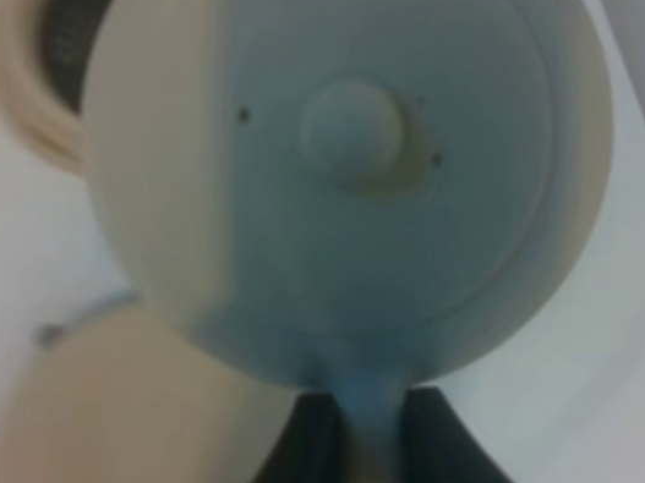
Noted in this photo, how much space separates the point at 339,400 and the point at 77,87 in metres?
0.129

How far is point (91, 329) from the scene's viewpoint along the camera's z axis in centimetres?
24.9

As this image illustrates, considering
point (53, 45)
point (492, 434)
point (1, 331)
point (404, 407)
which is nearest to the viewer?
point (404, 407)

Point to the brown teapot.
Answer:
[350, 147]

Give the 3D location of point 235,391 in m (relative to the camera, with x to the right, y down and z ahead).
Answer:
(-0.031, 0.054, 0.268)

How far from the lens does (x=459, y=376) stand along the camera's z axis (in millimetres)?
323

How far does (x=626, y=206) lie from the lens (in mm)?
352

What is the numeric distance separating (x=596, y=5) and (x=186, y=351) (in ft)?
0.759

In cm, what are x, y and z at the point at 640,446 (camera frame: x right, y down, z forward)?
(16.4, 10.6, 38.2)

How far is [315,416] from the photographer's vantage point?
0.345 ft

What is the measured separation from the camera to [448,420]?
0.338 ft

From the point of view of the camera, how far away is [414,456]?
99 millimetres

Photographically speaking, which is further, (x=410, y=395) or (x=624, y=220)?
(x=624, y=220)

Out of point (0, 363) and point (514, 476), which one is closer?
point (0, 363)

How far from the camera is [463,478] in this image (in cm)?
8.7

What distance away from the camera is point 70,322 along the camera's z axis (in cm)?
24.6

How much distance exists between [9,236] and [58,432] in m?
0.067

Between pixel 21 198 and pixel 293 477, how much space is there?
17.6cm
